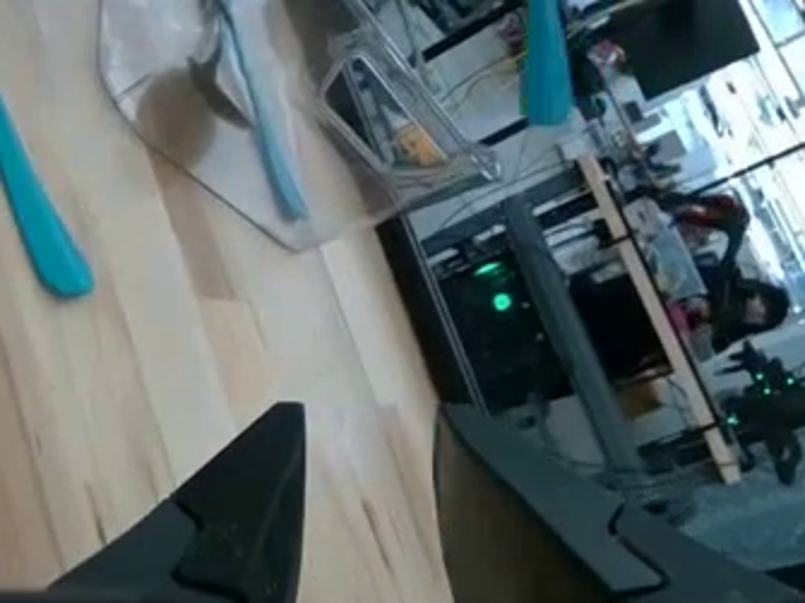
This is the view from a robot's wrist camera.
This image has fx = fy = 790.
sideways move to the blue handle at 289,212: Left by 1.6 cm.
the spoon at 39,224 z distance from camera: 24.6 cm.
the spoon at 39,224 L-R distance from jaws: Left by 9.2 cm.
